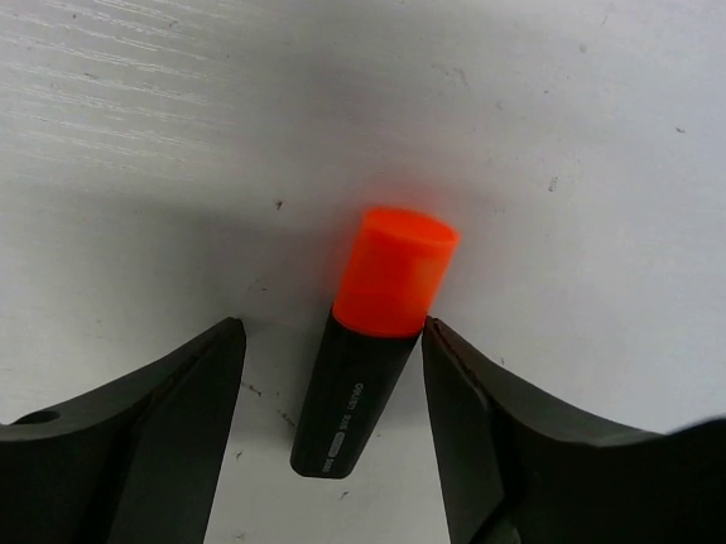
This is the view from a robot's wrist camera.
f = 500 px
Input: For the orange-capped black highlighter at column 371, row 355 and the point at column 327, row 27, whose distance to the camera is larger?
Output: orange-capped black highlighter at column 371, row 355
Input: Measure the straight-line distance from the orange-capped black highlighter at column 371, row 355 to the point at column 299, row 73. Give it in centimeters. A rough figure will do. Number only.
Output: 8
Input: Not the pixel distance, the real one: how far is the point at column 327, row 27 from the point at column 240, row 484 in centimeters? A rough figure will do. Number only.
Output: 16
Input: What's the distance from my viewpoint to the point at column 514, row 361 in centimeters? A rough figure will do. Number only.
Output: 17
